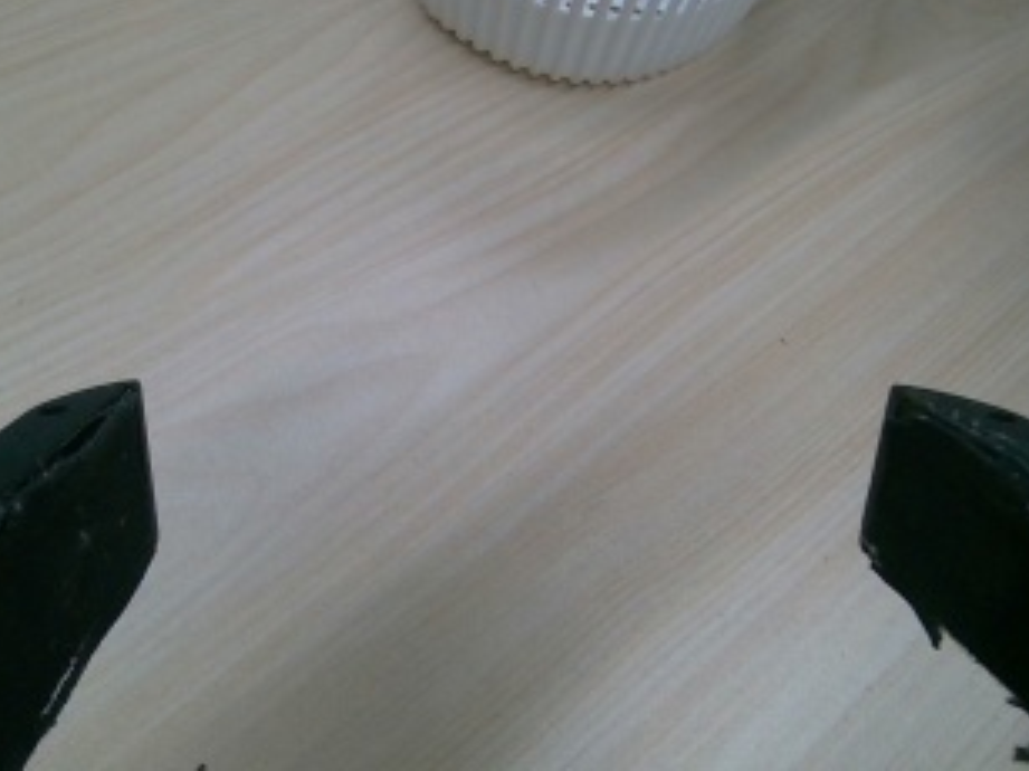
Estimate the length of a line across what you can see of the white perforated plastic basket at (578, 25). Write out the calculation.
True span ≈ 10.0 cm
Edges: (444, 25), (732, 25)
Span in pixels = 732 − 444 = 288 px
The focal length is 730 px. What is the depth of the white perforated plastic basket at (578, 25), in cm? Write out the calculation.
Distance = focal length × true span / span in pixels = 730 × 10.0 / 288 = 25.3 cm
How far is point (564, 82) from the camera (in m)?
0.26
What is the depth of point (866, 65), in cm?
28.1
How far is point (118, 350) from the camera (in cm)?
20.0
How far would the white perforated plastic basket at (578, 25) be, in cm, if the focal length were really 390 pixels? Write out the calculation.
Distance = focal length × true span / span in pixels = 390 × 10.0 / 288 = 13.5 cm
